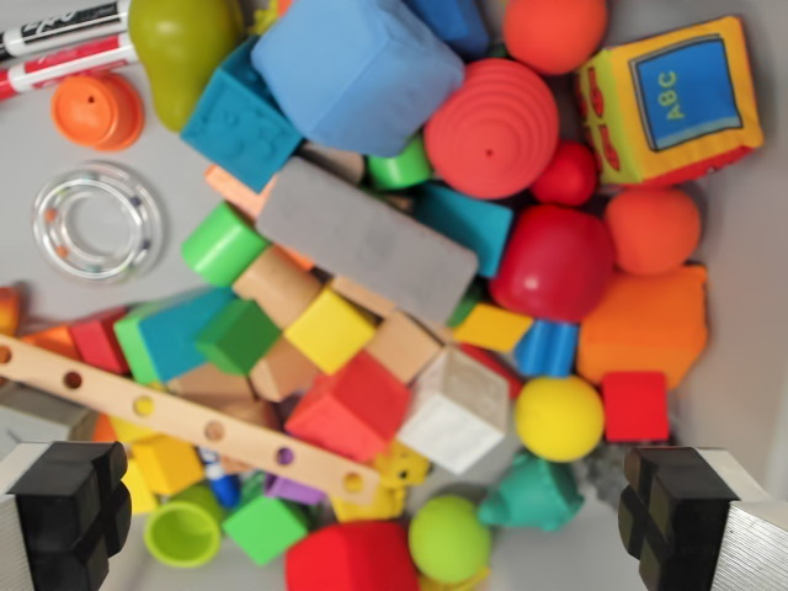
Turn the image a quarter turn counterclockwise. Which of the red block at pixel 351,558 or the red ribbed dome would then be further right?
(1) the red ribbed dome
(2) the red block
(2) the red block
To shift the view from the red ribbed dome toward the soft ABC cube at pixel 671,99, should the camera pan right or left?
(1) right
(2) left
(1) right
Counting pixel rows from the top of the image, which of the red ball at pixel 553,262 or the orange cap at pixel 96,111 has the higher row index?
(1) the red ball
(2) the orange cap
(1) the red ball
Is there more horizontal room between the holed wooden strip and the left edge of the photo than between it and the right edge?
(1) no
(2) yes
(1) no
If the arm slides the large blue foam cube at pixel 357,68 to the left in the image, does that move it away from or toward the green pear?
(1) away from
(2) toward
(2) toward
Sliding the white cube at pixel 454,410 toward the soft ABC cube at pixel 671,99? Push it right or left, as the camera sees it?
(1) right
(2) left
(1) right
